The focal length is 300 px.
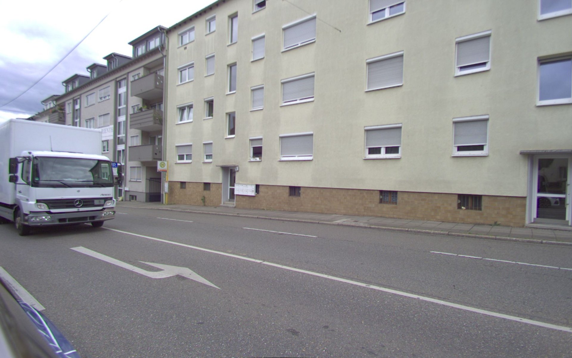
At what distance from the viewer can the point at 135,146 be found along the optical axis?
27209 mm

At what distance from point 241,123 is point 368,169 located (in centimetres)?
857

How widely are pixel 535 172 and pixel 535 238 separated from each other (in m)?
2.92

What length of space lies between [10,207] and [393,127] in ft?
46.1

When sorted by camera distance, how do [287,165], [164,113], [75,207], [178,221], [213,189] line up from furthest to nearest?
[164,113]
[213,189]
[287,165]
[178,221]
[75,207]

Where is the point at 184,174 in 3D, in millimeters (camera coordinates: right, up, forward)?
(-7185, 218, 21924)

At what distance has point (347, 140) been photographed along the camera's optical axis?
44.8ft

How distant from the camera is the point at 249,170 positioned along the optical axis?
57.9 feet

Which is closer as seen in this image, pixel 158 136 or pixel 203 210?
pixel 203 210

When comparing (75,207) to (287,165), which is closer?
(75,207)

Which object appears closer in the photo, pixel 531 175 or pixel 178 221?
pixel 531 175

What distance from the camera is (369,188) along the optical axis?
12.9 meters

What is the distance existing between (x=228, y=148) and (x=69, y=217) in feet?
34.1

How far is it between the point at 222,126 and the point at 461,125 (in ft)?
44.1

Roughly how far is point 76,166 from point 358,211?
11.4m

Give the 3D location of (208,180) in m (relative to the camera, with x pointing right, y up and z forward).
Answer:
(-4.97, -0.14, 20.11)

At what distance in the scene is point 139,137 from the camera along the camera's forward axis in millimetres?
26555

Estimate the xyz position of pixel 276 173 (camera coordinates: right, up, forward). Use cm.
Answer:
(-26, 25, 1630)

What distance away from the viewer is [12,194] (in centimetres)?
917

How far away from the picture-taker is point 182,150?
882 inches

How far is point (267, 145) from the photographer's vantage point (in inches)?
659

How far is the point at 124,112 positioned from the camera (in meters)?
29.8

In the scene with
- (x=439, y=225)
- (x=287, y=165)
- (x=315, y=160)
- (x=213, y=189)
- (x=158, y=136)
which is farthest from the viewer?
(x=158, y=136)
